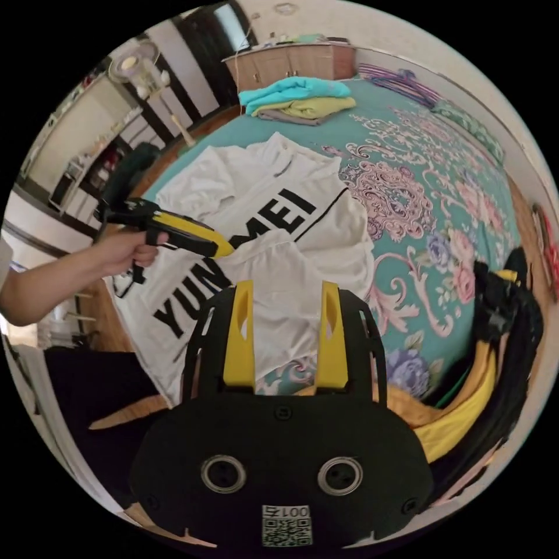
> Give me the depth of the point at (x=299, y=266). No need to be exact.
I'd estimate 28cm.
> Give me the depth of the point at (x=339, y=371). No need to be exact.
I'd estimate 6cm.
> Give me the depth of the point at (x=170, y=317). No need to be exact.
I'd estimate 28cm.
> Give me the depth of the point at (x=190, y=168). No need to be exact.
I'd estimate 41cm.
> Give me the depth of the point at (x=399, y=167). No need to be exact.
I'd estimate 30cm.
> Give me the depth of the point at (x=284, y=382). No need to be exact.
I'd estimate 24cm.
